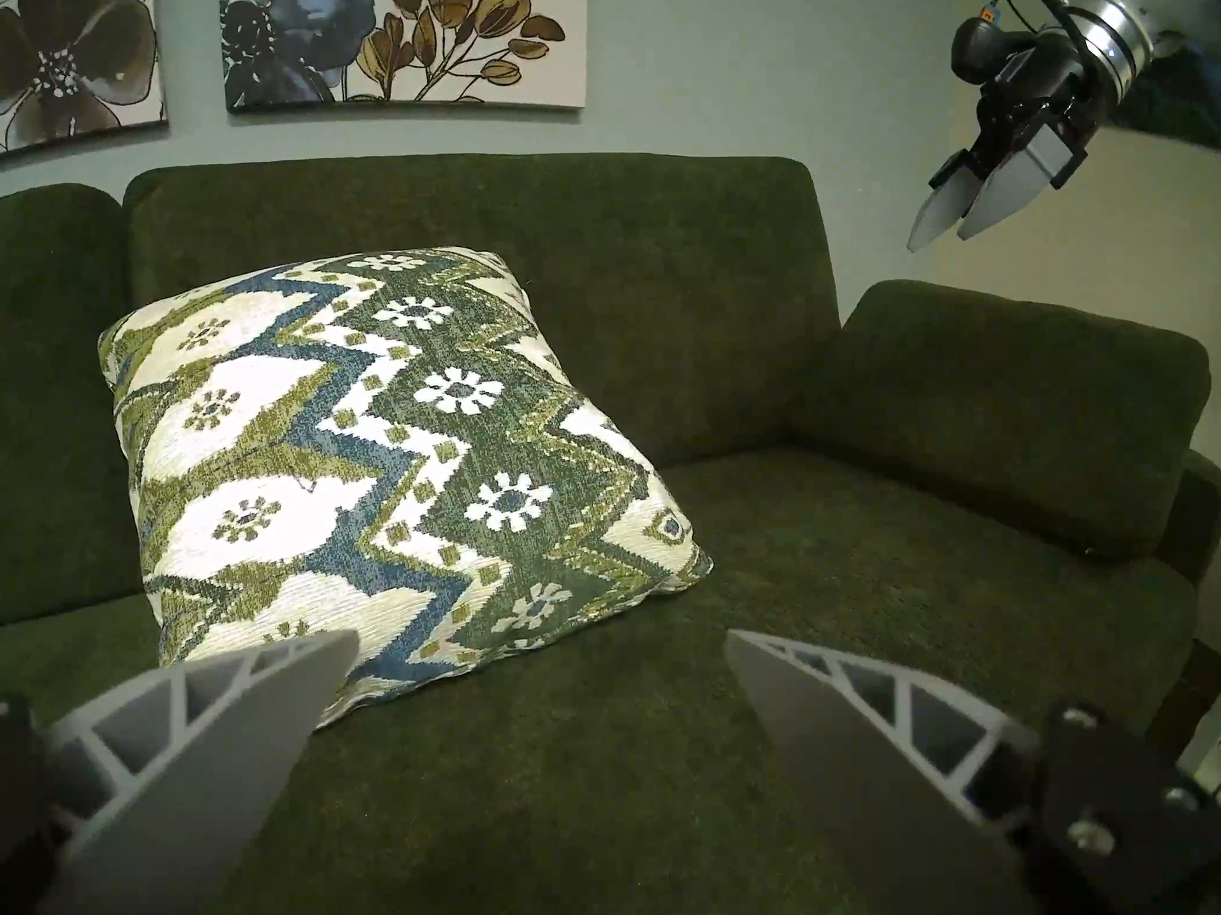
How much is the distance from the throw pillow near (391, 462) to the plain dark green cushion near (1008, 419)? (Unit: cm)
I'd say 64.3 cm.
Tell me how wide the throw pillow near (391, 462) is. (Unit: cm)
Roughly 32.6 cm.
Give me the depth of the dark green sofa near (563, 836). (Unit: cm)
Roughly 30.7 cm from the viewpoint.
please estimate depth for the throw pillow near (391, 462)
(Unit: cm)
Estimated at 35.8 cm.
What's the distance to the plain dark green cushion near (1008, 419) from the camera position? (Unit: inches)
Estimated at 22.2 in.
